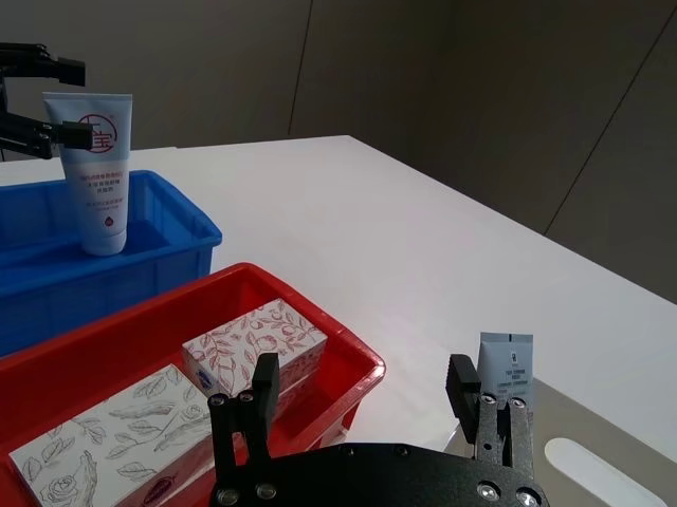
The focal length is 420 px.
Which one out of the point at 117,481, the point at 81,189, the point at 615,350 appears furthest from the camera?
the point at 615,350

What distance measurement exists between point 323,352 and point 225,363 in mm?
86

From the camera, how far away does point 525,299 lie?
64.3 centimetres

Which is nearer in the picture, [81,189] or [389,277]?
[81,189]

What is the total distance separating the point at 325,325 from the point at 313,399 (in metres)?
0.075

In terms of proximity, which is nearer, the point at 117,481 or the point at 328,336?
the point at 117,481

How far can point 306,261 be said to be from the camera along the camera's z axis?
1.936 feet

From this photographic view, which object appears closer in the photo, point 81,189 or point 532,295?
point 81,189

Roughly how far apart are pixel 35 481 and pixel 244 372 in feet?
0.411

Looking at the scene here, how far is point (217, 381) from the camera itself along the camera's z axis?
283 mm

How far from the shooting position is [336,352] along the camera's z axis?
0.361 meters

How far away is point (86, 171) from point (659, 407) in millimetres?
733

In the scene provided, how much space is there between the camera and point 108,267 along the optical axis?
388 mm

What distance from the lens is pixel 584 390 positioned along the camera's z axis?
0.520m

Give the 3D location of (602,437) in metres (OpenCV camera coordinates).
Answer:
(0.187, 0.130, 0.294)

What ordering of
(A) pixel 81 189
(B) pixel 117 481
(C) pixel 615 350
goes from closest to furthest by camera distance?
(B) pixel 117 481, (A) pixel 81 189, (C) pixel 615 350

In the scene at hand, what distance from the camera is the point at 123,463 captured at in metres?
0.227

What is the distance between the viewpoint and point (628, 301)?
69.3 centimetres

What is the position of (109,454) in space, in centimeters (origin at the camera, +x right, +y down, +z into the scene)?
(-12.9, 11.1, 22.9)

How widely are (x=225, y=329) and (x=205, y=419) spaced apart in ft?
0.254

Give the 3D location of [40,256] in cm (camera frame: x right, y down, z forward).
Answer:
(-34.1, 0.0, 46.8)

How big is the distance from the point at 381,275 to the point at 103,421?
1.366 ft

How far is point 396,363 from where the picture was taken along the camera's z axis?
0.472 metres
